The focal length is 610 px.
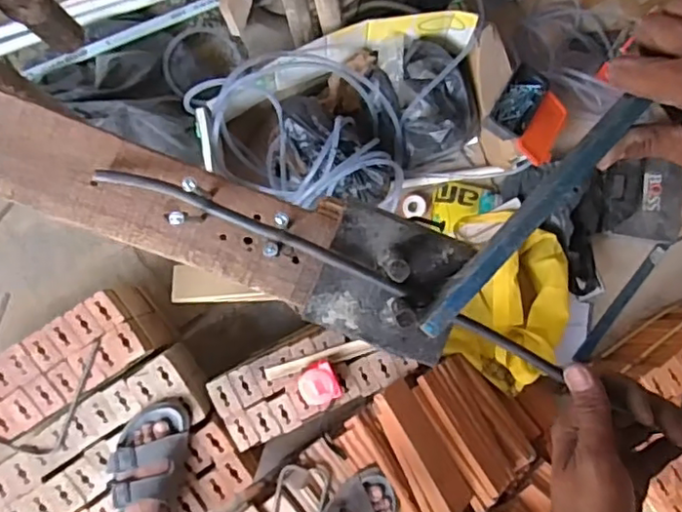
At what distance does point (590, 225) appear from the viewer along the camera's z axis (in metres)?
1.273

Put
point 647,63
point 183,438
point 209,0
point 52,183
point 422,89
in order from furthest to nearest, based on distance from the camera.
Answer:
point 209,0 > point 422,89 > point 183,438 > point 52,183 > point 647,63

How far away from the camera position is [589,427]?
35.2 cm

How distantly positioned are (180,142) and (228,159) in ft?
0.308

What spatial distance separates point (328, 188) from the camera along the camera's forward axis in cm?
111.9

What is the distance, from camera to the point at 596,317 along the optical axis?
134.7 centimetres

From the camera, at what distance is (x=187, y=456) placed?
1.078 m

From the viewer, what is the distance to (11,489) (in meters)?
1.080

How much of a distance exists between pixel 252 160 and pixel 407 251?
2.983ft

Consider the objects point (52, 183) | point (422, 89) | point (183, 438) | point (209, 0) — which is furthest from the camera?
point (209, 0)

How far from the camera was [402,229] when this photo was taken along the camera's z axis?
1.231 feet

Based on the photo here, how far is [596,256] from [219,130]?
0.875 metres

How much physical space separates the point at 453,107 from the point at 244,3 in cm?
43.5

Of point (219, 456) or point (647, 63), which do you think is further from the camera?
point (219, 456)

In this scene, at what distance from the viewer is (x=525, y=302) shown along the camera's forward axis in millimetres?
1248

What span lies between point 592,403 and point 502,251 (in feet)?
0.356

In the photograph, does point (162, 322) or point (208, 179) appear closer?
point (208, 179)

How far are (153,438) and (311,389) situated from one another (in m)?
0.264

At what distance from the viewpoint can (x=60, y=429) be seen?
107.3 centimetres

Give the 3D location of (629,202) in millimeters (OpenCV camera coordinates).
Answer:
(621, -115, 1265)

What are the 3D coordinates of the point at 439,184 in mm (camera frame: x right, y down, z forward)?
(214, -154, 1310)

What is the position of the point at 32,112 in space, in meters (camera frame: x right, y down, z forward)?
(-0.177, -0.083, 0.372)

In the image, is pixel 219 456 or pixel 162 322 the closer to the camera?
pixel 219 456
